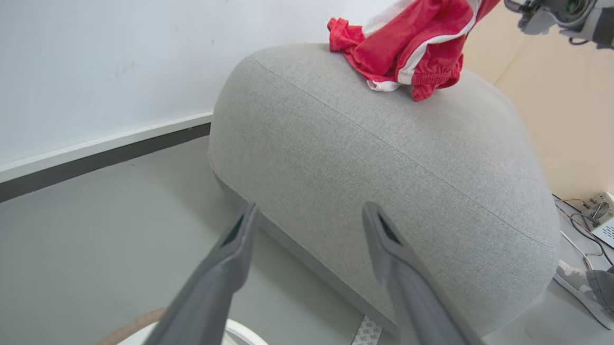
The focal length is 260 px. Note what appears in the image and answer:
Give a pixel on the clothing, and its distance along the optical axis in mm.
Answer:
[415, 37], 351 mm

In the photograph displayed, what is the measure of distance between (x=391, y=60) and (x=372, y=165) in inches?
6.48

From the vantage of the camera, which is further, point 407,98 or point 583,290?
point 583,290

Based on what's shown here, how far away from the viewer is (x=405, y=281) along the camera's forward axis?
0.234 feet

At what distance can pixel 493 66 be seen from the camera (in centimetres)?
125.4

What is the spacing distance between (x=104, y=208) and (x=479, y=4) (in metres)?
0.665

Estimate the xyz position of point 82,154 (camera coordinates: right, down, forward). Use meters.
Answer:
(-0.428, -0.035, 0.477)

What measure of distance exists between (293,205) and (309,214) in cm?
2.9

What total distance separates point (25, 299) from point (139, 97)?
0.392 metres

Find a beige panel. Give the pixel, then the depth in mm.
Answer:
(573, 121), 1179 mm

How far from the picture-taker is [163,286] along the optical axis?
39.9cm

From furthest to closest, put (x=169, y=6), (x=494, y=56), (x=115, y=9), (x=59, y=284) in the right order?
1. (x=494, y=56)
2. (x=169, y=6)
3. (x=115, y=9)
4. (x=59, y=284)

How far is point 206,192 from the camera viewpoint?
1.912 feet

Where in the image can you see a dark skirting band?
(87, 163)

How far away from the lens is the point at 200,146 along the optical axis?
697 mm

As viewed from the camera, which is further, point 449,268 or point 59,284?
point 59,284

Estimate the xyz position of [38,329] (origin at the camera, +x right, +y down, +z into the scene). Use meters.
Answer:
(-0.354, 0.207, 0.299)

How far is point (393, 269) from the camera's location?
0.251 ft

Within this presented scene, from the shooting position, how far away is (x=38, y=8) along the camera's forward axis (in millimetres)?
332

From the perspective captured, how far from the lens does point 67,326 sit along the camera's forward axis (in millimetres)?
315

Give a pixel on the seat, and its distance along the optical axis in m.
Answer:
(378, 174), 0.325 m
